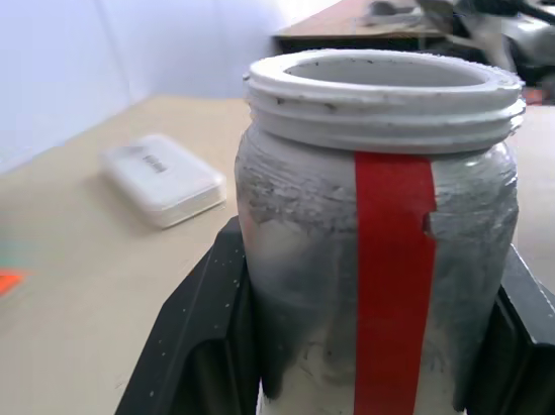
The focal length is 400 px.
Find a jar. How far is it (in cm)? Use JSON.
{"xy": [380, 244], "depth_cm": 5.4}
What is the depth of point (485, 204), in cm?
5.6
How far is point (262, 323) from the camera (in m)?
0.067
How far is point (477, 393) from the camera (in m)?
0.068
